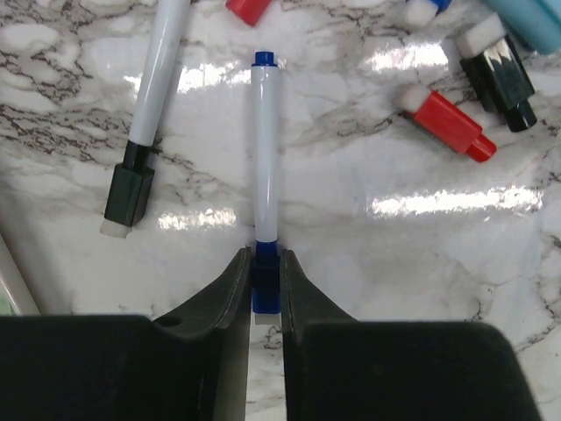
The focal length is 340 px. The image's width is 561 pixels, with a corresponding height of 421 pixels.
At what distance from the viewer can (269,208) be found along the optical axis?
13.8 centimetres

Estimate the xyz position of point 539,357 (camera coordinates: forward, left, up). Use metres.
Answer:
(0.166, -0.125, -0.070)

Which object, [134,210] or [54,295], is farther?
[54,295]

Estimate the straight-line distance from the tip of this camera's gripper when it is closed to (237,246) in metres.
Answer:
0.01

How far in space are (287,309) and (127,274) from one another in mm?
105

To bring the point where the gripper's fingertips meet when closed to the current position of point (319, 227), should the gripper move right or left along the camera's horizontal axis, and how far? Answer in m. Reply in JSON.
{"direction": "right", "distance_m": 0.022}

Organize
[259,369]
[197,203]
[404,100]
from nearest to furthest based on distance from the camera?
1. [404,100]
2. [197,203]
3. [259,369]

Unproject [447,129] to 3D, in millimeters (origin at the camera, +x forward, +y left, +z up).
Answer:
(120, -58, 30)

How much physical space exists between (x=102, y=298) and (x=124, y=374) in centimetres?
14.9

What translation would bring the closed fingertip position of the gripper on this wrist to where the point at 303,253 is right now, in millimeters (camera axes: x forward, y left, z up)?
(3, -16, 1)

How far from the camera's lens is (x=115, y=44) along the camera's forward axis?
0.13 metres

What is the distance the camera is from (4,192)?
14.8 cm

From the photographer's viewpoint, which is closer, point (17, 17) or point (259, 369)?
point (17, 17)

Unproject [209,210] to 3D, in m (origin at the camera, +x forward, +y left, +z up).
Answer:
(0.147, 0.031, 0.002)

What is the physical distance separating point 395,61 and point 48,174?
0.15m

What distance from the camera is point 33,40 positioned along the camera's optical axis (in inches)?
5.03

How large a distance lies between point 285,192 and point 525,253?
10.9cm

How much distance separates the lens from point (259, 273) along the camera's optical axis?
14.0 centimetres

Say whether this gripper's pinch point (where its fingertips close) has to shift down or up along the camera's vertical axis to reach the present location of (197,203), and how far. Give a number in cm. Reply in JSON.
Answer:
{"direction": "up", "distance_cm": 2.3}

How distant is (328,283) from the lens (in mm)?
157

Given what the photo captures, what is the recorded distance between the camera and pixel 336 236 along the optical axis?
0.15m

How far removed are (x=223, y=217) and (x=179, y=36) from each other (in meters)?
0.07

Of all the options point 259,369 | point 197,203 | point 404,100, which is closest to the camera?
point 404,100

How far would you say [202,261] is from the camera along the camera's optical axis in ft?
0.51

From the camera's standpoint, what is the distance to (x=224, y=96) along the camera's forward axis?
5.20 inches

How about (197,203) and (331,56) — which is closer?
(331,56)

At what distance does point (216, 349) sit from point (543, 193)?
0.15 metres
